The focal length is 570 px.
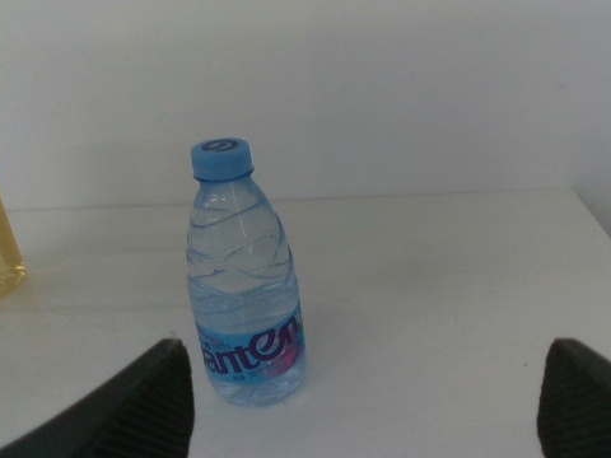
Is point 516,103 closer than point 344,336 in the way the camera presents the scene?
No

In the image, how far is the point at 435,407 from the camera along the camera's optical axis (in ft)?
1.155

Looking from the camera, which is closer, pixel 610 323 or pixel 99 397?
pixel 99 397

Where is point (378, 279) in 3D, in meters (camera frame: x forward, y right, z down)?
(0.495, 0.063, 0.044)

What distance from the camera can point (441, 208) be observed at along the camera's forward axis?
61.7 centimetres

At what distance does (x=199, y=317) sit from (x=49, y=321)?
0.199 metres

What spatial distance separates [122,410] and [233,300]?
24.0cm

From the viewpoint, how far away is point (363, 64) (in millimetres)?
581

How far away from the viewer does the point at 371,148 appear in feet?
2.043

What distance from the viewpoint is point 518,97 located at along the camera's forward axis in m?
0.583

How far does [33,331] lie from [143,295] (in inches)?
3.40

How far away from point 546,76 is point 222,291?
0.422 metres

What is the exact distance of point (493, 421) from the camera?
339mm

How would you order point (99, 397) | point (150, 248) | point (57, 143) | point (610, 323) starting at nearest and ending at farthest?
point (99, 397) → point (610, 323) → point (150, 248) → point (57, 143)

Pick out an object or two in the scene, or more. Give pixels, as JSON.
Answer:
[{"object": "water bottle", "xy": [241, 286]}]

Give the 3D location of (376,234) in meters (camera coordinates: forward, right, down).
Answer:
(0.572, 0.071, 0.006)

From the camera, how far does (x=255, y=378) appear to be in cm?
35.2

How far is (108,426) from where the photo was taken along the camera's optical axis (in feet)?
0.278
